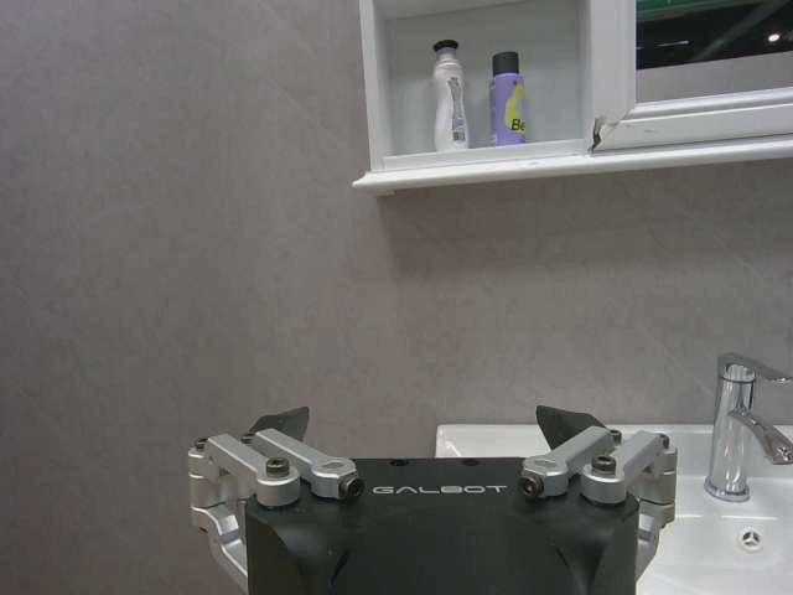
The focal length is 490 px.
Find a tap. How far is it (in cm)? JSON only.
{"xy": [736, 422], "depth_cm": 60.4}
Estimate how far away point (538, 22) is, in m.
0.658
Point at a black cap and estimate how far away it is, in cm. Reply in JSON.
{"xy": [504, 62], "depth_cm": 61.3}
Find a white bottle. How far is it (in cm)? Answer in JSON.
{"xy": [452, 135], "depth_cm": 63.1}
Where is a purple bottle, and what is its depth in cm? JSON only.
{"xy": [508, 92], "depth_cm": 61.0}
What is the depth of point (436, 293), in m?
0.737
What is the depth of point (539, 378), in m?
0.730
